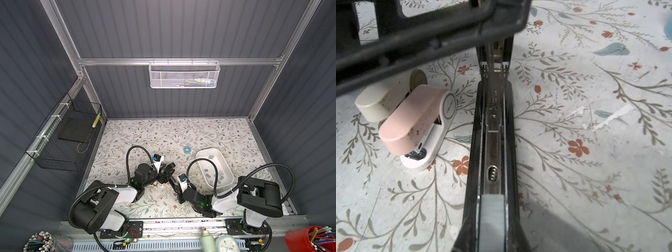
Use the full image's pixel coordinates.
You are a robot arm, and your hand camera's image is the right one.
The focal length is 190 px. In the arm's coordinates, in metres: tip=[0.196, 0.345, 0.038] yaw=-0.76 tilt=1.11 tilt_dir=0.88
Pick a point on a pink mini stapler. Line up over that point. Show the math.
Pink mini stapler: pixel (421, 127)
Where the gripper would land: (496, 235)
Error right in the picture ≈ -0.048 m
Error up in the picture ≈ 0.061 m
Picture right, in the arm's axes = (cos(yaw), sin(yaw)) = (cos(-0.76), sin(-0.76)) = (0.725, -0.689)
Picture up, in the arm's axes = (-sin(yaw), cos(yaw)) = (0.689, 0.725)
Move = error right × picture right + error up × picture up = -0.048 × (0.725, -0.689) + 0.061 × (0.689, 0.725) = (0.007, 0.077) m
Target = tip + move = (0.196, 0.345) + (0.007, 0.077) = (0.203, 0.422) m
Distance to move = √(0.007² + 0.077²) = 0.077 m
Already lined up (within 0.02 m)? 0.077 ≥ 0.02, so no
